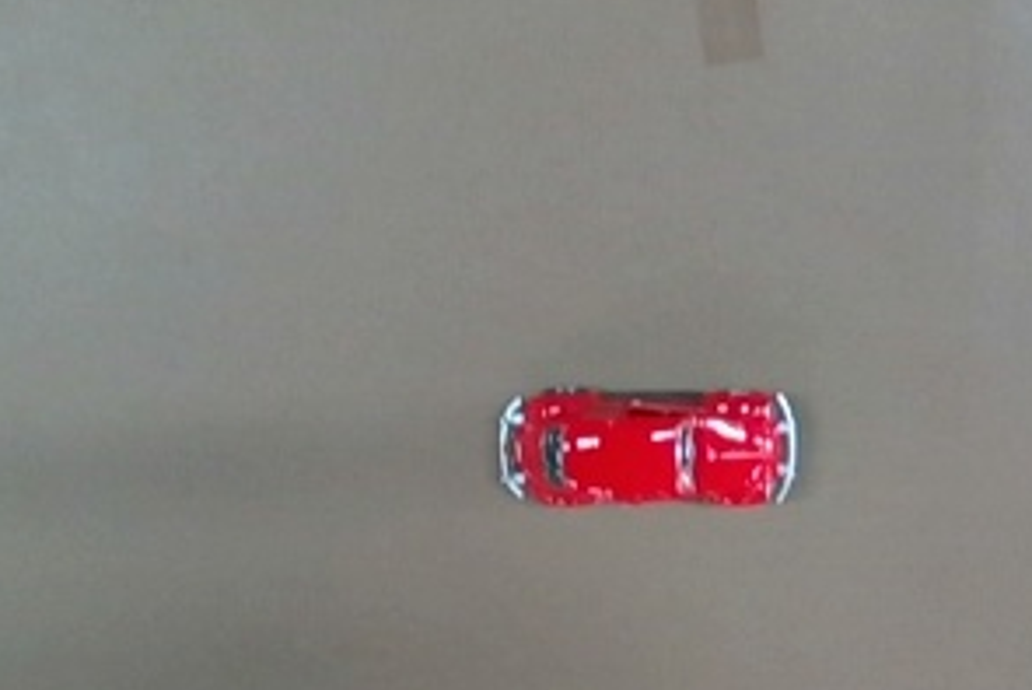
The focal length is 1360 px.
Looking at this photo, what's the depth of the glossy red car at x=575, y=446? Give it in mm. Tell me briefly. The glossy red car at x=575, y=446 sits 532 millimeters from the camera.
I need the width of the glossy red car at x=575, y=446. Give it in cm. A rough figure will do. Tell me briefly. The glossy red car at x=575, y=446 has a width of 4 centimeters.
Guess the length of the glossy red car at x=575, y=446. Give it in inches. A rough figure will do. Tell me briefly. In real life, the glossy red car at x=575, y=446 is about 5 inches long.
